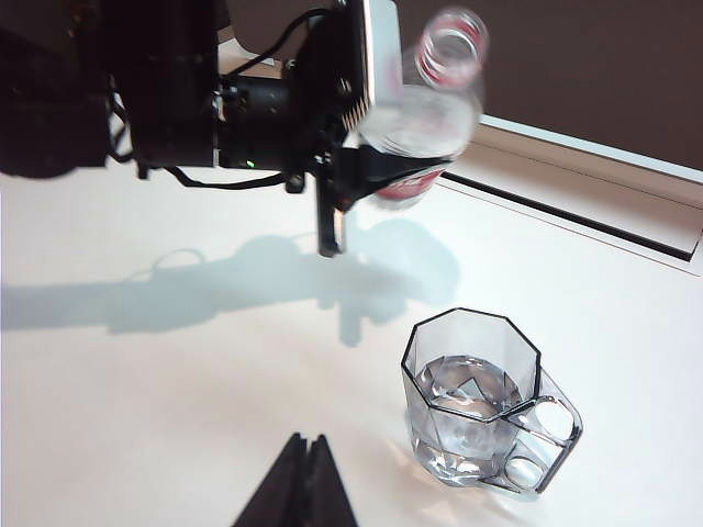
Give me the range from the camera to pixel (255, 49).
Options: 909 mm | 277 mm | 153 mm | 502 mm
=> 909 mm
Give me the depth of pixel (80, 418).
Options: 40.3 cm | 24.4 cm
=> 40.3 cm
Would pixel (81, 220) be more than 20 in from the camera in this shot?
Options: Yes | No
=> Yes
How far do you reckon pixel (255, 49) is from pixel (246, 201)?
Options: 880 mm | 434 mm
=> 434 mm
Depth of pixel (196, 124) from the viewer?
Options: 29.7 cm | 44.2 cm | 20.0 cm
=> 29.7 cm
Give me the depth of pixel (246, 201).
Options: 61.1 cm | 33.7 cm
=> 61.1 cm
